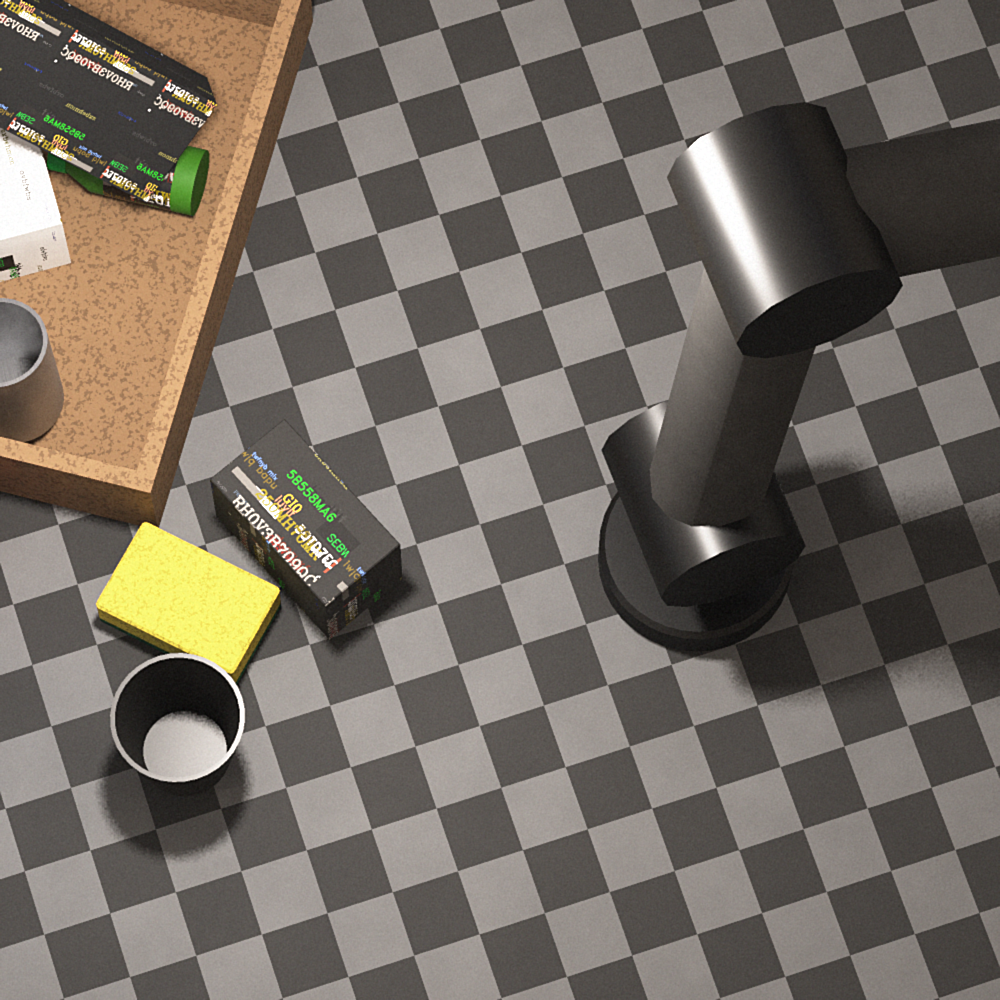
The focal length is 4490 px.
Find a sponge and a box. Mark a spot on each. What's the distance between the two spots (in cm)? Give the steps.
Sponge: at (188, 601), depth ≈ 303.3 cm
Box: at (307, 528), depth ≈ 300.7 cm
Gap in the image plane ≈ 9.5 cm
Depth gap = 303.3 - 300.7 = 2.6 cm
Distance = √(gap in the image plane² + depth gap²) = √(9.5² + 2.6²) = 9.8 cm
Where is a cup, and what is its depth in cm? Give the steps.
Pixel: (178, 722)
Edge pixels: (147, 779), (207, 659)
Size in the image = √((207 - 147)² + (779 - 659)²) = 134 px
True size ≈ 9.1 cm
Depth = focal length · true size / size in the image = 4490 · 9.1 / 134 = 304.9 cm
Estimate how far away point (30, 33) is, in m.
3.000
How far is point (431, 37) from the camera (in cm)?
321.2
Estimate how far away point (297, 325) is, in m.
3.137
